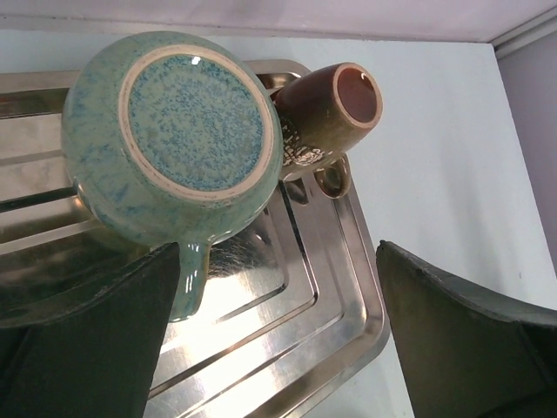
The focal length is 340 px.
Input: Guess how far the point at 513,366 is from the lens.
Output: ~0.062 m
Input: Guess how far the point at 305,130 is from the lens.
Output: ~0.209 m
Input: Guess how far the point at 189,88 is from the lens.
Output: ~0.143 m
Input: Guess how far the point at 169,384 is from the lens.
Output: ~0.204 m
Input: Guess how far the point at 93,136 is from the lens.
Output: ~0.129 m
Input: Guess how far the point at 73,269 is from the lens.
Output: ~0.185 m
